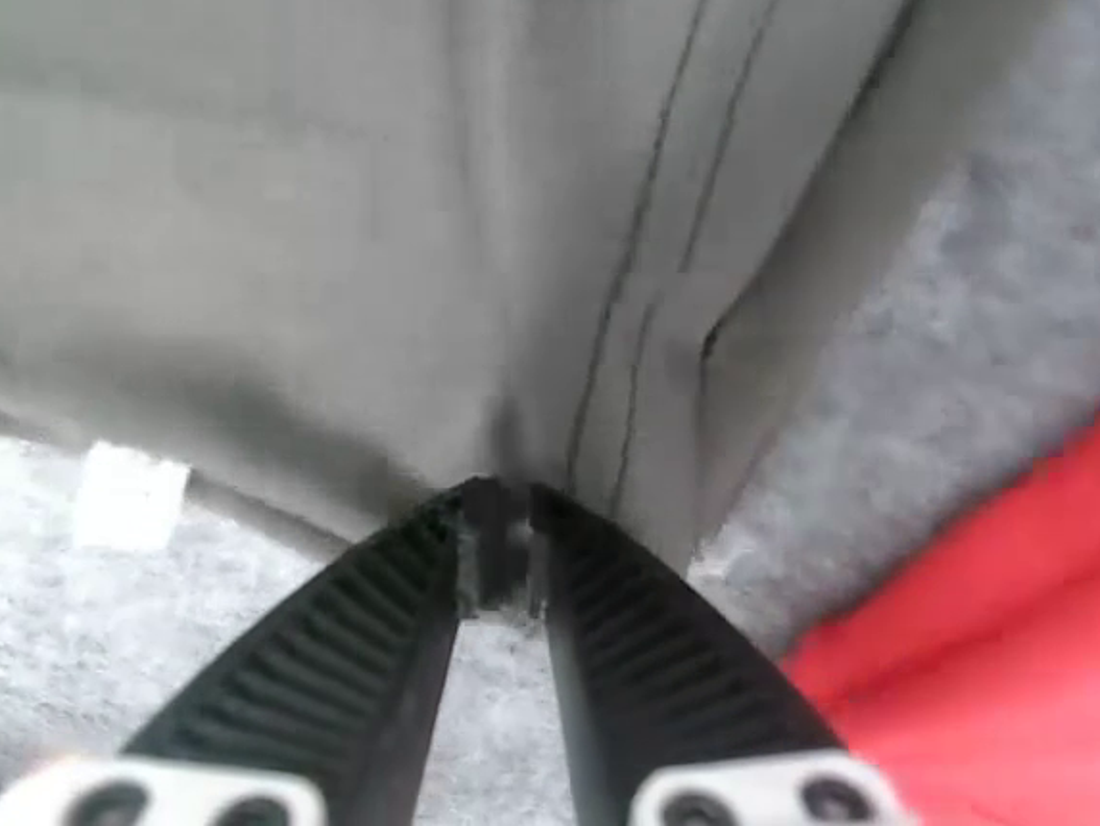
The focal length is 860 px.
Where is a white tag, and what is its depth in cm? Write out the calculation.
Position in the image: (129, 498)
Edge pixels: (79, 491), (177, 515)
Apparent span = sqrt((177 - 79)^2 + (515 - 491)^2) = 101 px
Real span: about 1.9 cm
Depth = focal length * real span / apparent span = 860 * 1.9 / 101 = 16.2 cm
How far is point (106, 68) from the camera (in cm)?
10.9
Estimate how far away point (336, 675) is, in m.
0.090
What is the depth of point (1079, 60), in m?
0.088
